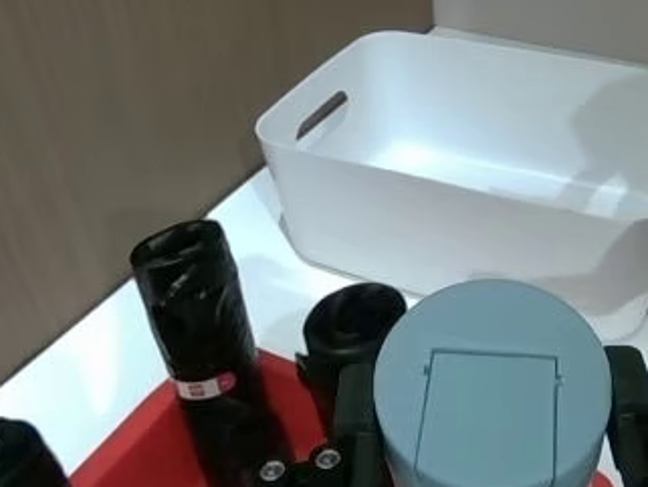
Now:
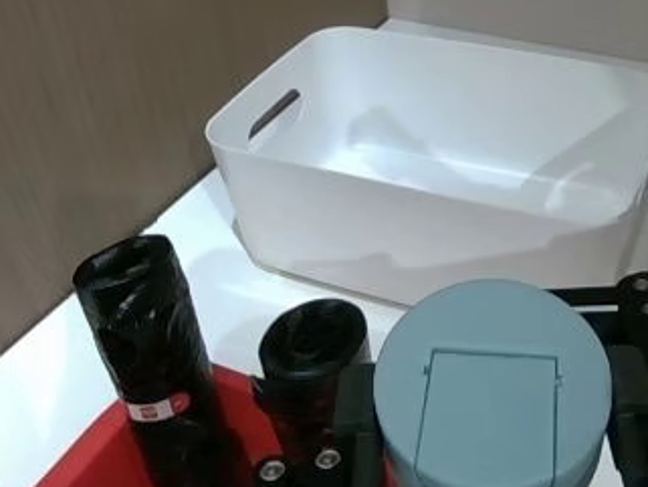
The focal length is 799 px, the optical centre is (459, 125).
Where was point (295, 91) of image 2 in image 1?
[343, 93]
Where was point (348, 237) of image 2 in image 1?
[390, 232]
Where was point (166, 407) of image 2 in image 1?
[213, 386]
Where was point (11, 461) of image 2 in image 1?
[70, 430]
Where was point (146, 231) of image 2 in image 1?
[200, 219]
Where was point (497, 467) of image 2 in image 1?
moved
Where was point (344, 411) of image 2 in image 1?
on the gripper
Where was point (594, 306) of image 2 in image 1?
moved
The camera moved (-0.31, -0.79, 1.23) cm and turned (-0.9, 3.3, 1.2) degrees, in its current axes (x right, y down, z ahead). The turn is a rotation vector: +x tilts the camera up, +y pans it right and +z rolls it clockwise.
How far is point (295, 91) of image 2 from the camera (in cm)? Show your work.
Same point in image 1: (343, 93)
Lens distortion: small
With the camera's turn undone = (343, 93) rotated by (0.9, -3.3, -1.2) degrees = (295, 83)
Disparity in y = 83 - 91 = -8 px, too small to triangulate
Depth by eye ~ 66.2 cm
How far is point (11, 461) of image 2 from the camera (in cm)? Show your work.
Same point in image 1: (70, 430)
Lens distortion: too large to triangulate
Depth by eye ~ 47.2 cm
